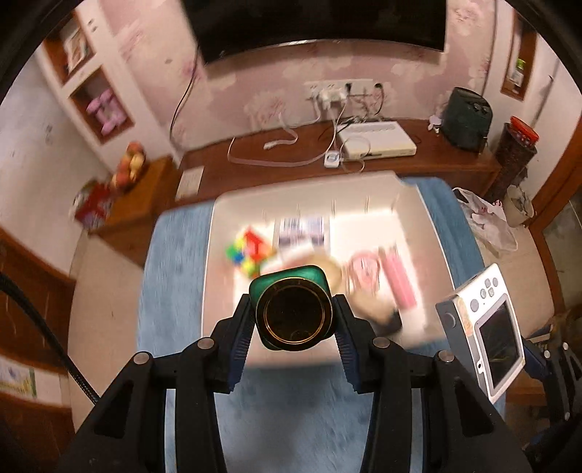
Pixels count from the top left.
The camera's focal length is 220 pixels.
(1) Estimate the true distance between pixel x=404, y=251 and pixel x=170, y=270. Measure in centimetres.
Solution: 43.2
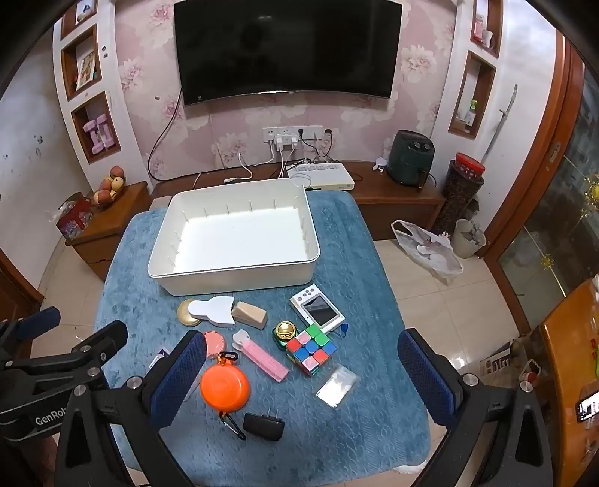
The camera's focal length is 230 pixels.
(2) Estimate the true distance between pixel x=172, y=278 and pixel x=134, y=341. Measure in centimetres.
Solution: 16.6
